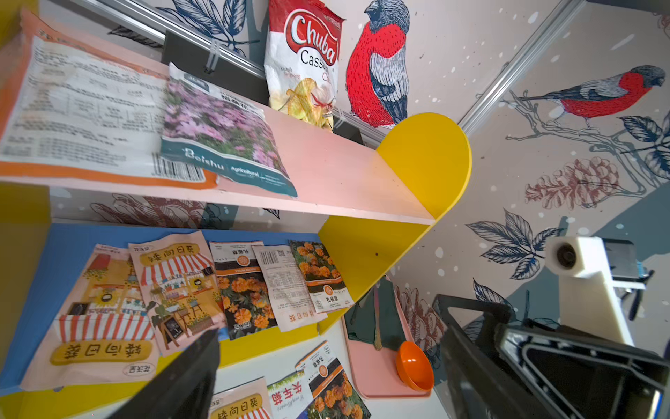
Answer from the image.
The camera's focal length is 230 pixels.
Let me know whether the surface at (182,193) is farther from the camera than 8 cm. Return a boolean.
True
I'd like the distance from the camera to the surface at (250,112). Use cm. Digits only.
28.0
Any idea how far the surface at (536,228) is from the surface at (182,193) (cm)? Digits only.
78.9
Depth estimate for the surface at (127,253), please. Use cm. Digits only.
35.6
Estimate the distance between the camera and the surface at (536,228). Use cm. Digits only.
61.7
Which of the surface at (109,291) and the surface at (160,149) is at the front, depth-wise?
surface at (160,149)
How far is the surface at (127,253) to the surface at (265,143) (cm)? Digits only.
29.4
